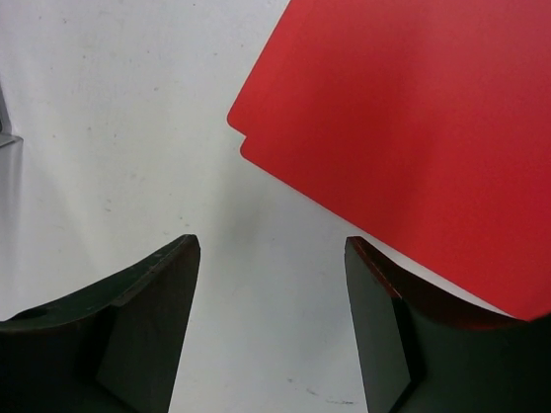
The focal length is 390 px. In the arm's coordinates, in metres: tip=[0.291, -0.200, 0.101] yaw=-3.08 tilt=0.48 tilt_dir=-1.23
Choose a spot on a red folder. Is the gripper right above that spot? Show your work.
Red folder: pixel (427, 105)
Where the gripper would land: (299, 160)
Gap right in the picture ≈ 0.070 m
Gap up in the picture ≈ 0.036 m
Picture right, in the arm's axes = (cos(yaw), sin(yaw)) = (cos(-3.08), sin(-3.08)) = (-0.998, -0.062)
Picture up, in the arm's axes = (-sin(yaw), cos(yaw)) = (0.062, -0.998)
Move = gap right × picture right + gap up × picture up = 0.070 × (-0.998, -0.062) + 0.036 × (0.062, -0.998) = (-0.068, -0.040) m
Target = tip + move = (0.291, -0.200) + (-0.068, -0.040) = (0.223, -0.240) m
Distance to move = √((-0.068)² + (-0.040)²) = 0.079 m
Lined up (within 0.02 m)? 0.079 ≥ 0.02, so no
